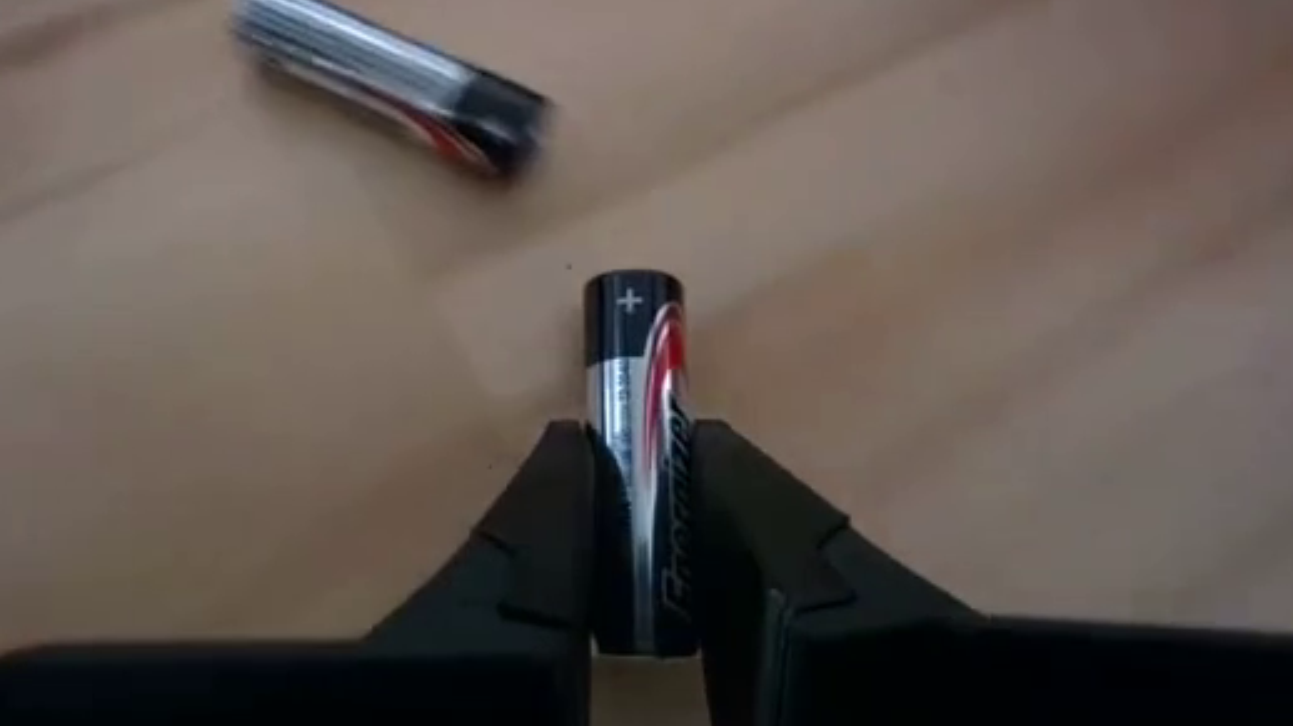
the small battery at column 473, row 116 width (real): 1 cm
